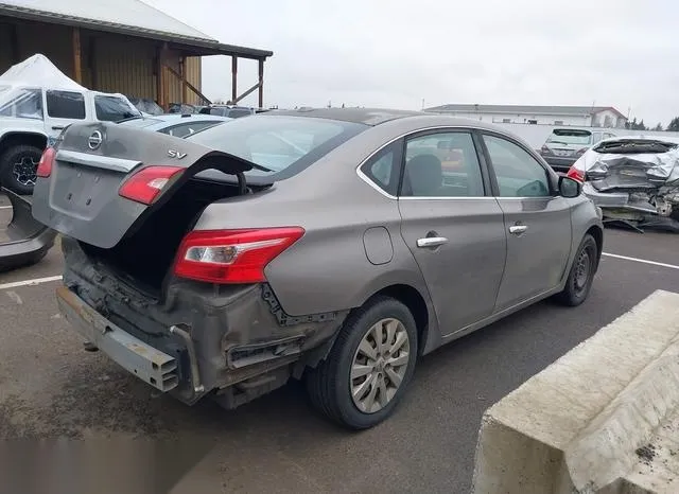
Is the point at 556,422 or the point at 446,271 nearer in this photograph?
the point at 556,422

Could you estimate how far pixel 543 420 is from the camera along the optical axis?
1956 mm

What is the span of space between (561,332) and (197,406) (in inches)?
115

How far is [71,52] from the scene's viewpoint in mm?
20297

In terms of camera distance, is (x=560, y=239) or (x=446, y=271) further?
(x=560, y=239)

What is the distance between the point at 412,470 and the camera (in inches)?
107

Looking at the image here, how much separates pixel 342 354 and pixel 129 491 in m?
1.12

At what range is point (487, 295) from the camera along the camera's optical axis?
11.9 ft

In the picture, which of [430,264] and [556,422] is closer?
[556,422]

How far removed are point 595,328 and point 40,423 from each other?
407cm

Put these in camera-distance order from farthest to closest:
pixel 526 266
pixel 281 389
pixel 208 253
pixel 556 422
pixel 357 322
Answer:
pixel 526 266
pixel 281 389
pixel 357 322
pixel 208 253
pixel 556 422

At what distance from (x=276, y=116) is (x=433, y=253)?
1461 millimetres

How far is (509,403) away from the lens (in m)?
2.07

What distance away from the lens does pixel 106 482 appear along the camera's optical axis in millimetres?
2562

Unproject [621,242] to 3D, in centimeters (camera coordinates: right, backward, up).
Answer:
(424, -853, 7)

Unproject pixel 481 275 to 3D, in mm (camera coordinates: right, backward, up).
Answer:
(875, -3500, -174)

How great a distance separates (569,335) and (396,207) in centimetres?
233

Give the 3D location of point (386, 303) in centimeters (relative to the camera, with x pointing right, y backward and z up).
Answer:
(24, -289, -29)

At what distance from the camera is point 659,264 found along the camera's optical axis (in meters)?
7.17

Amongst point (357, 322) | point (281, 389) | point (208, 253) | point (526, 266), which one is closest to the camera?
point (208, 253)

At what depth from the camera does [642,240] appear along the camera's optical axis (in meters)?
8.80

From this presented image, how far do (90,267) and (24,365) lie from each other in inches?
40.3

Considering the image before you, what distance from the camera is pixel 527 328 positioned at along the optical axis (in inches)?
180
